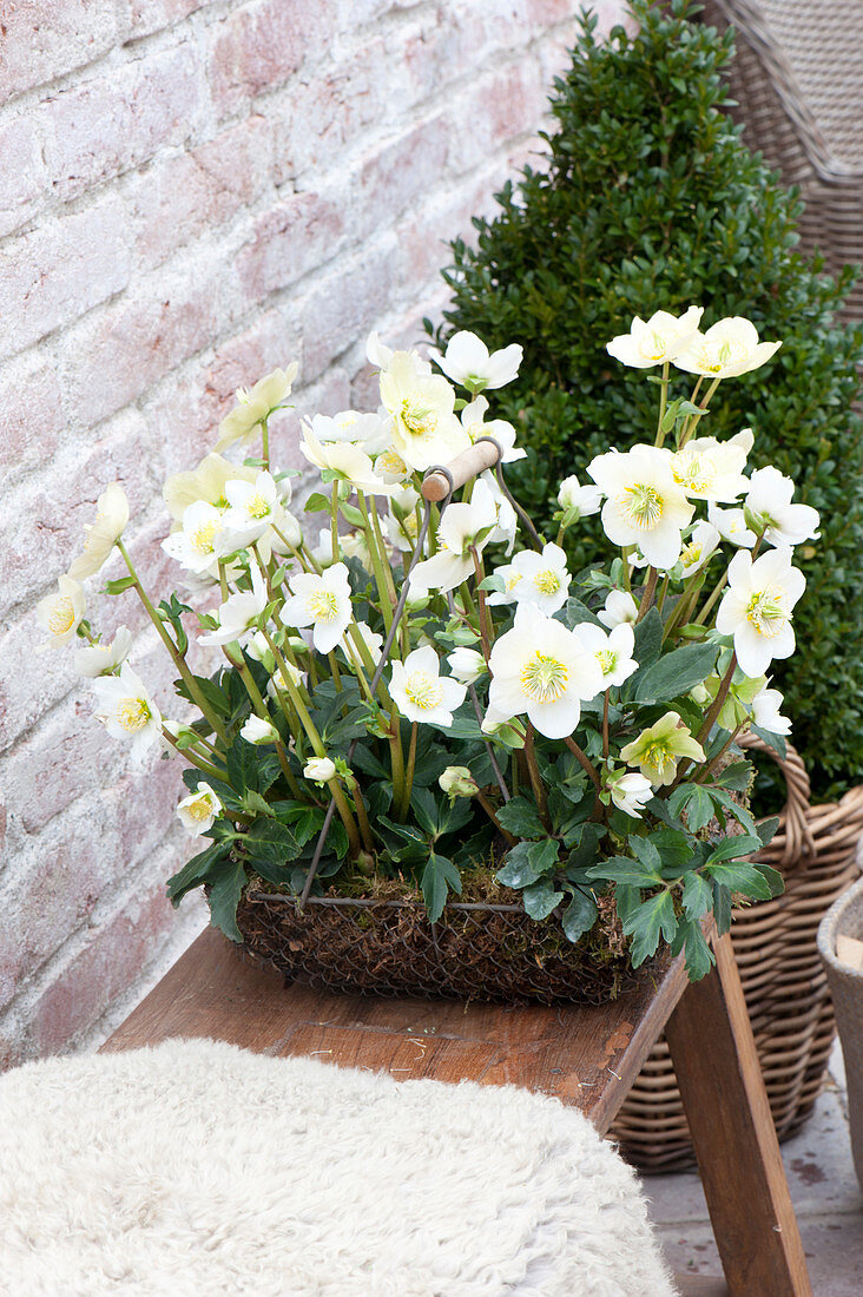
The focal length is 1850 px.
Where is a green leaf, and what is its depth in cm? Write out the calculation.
Location: (674, 673)
Edges: (634, 696), (718, 649)
Size in pixels = sqrt((718 - 634)^2 + (696 - 649)^2) = 96 px
Real size: about 6.4 cm
Depth = focal length * real size / size in pixels = 1850 * 6.4 / 96 = 123.3 cm
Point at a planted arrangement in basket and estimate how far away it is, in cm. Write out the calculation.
Location: (467, 677)
Edges: (137, 749), (792, 606)
Size in pixels = sqrt((792 - 137)^2 + (749 - 606)^2) = 670 px
Real size: about 46.5 cm
Depth = focal length * real size / size in pixels = 1850 * 46.5 / 670 = 128.4 cm
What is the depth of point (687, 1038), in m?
1.594
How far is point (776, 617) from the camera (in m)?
1.209
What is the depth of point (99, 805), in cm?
157.3
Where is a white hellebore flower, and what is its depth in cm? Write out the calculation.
Location: (541, 673)
Edges: (515, 610), (567, 735)
Size in pixels = sqrt((567 - 515)^2 + (735 - 610)^2) = 135 px
Real size: about 8.5 cm
Depth = focal length * real size / size in pixels = 1850 * 8.5 / 135 = 116.5 cm
